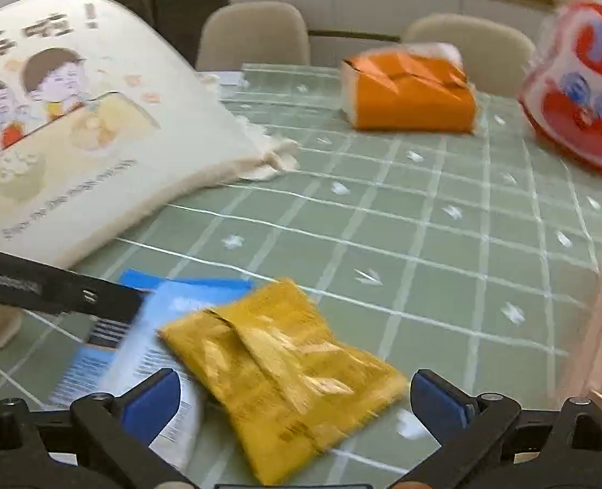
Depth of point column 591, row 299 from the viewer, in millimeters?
Approximately 234 mm.
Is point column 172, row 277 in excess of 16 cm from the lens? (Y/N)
Y.
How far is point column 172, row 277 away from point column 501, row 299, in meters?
Approximately 0.221 m.
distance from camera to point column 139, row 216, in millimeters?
Approximately 305 mm.
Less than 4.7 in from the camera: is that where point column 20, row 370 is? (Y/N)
N.
